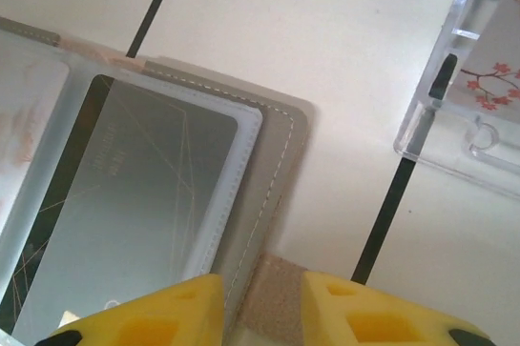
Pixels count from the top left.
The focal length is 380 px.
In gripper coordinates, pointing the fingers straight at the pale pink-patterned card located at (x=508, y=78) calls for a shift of 56 mm right and 50 mm up.
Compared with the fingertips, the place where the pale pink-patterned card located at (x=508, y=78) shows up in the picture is higher.
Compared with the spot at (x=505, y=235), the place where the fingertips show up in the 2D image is lower.
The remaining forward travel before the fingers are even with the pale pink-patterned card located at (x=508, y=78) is 17 mm.
